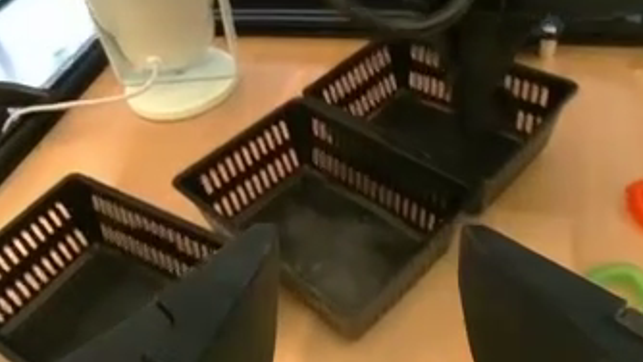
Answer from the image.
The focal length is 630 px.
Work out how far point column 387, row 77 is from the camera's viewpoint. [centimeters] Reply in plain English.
The estimated depth of point column 387, row 77 from the camera is 49.8 cm.
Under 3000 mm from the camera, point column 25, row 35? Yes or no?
yes
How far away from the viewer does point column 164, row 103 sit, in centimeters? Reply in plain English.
In this image, the depth of point column 164, row 103 is roughly 53.4 cm.
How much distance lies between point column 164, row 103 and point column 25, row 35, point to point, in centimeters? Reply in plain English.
The vector from point column 164, row 103 to point column 25, row 35 has a length of 237.8 cm.
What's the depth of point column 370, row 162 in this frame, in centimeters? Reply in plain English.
From where the picture was taken, point column 370, row 162 is about 41.5 cm away.
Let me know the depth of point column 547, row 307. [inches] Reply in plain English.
Point column 547, row 307 is at a depth of 3.0 in.
